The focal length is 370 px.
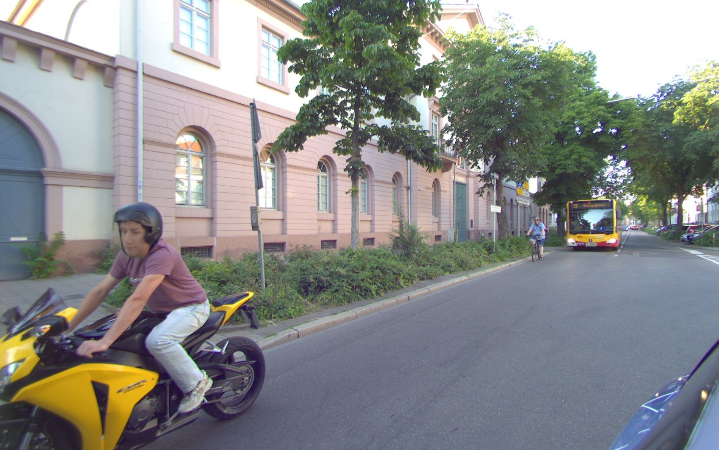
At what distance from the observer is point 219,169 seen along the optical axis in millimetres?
12057

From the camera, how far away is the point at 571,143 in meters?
30.1

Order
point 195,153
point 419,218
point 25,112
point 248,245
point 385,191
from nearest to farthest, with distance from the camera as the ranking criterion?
point 25,112
point 195,153
point 248,245
point 385,191
point 419,218

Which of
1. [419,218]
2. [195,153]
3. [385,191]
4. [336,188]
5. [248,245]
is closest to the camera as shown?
[195,153]

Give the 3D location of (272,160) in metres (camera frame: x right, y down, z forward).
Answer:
(-3.50, -2.46, 14.87)

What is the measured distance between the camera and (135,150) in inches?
393

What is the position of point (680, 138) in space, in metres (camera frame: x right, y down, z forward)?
(23.11, -5.95, 26.98)

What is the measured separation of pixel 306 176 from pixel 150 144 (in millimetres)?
6203

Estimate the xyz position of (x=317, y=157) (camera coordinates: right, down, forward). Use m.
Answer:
(-1.78, -2.77, 15.82)

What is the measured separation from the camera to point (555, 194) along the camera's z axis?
33.1 meters

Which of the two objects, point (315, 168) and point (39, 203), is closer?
point (39, 203)

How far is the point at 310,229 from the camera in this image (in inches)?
608

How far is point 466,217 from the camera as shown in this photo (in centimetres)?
3027

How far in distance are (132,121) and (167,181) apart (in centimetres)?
175

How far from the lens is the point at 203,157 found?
12.1 meters

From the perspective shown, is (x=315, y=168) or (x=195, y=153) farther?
(x=315, y=168)

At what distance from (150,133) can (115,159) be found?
114 centimetres

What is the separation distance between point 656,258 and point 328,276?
15.0 meters

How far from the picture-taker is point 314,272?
727 cm

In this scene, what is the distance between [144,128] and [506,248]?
14778 millimetres

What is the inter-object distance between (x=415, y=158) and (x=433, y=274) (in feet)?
10.1

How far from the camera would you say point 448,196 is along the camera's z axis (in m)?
25.6

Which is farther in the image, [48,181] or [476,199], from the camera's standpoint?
[476,199]
